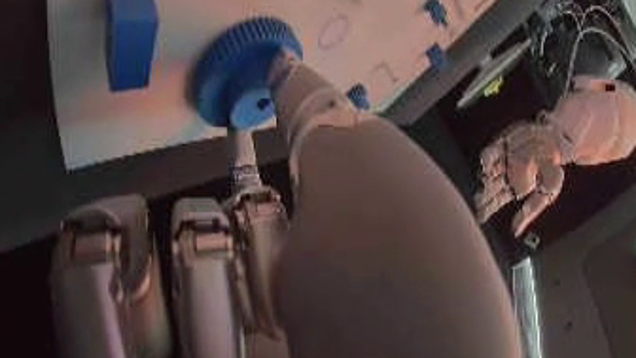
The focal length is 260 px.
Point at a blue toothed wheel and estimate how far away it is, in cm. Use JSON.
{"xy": [245, 71], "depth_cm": 12.4}
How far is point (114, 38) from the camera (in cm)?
5.1
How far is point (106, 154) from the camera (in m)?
0.12
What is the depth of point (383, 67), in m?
0.25
